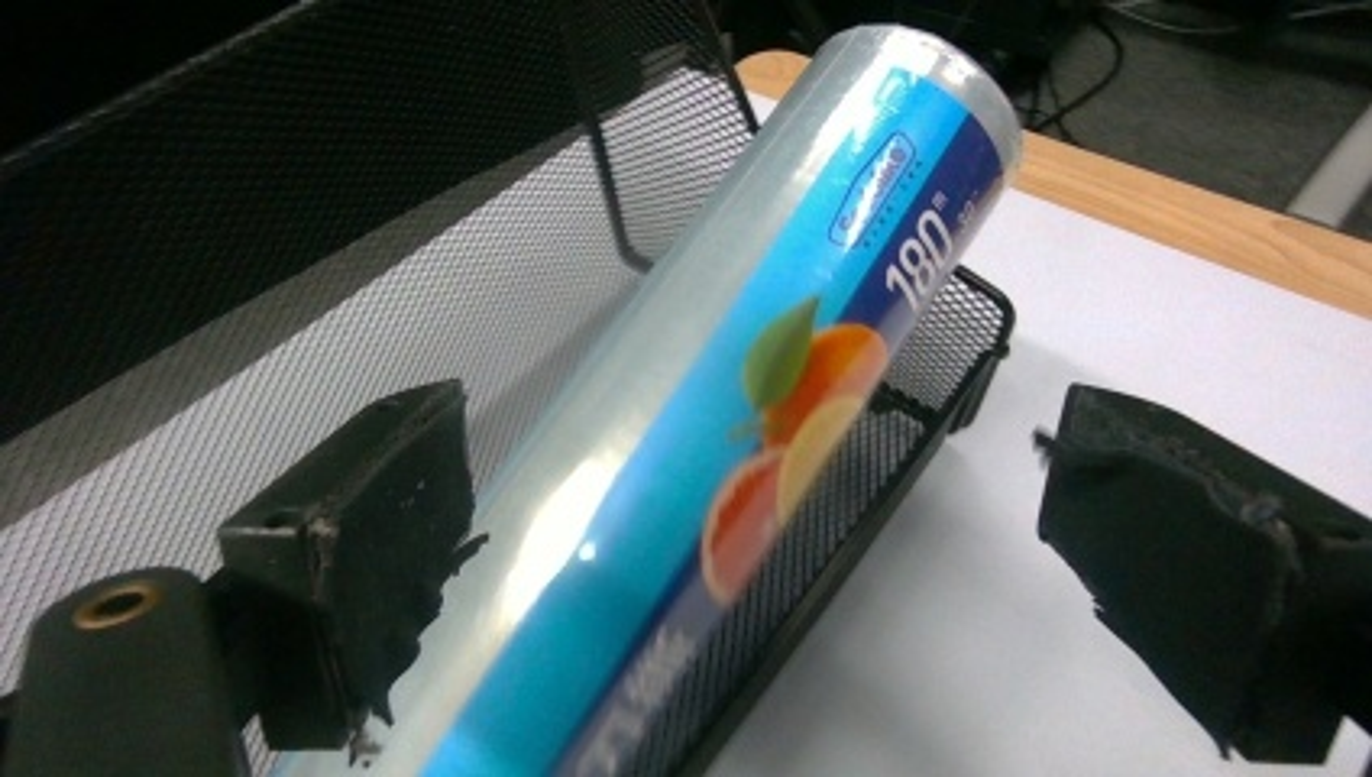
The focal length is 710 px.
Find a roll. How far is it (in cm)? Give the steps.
Pixel: (762, 403)
Opposite edges: (592, 356), (797, 497)
Size in pixels = √((797 - 592)² + (497 - 356)²) = 249 px
Real size ≈ 5.6 cm
Depth = focal length · real size / size in pixels = 710 · 5.6 / 249 = 16.0 cm
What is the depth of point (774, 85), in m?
0.440
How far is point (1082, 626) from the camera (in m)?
0.219
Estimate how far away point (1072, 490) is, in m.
0.087
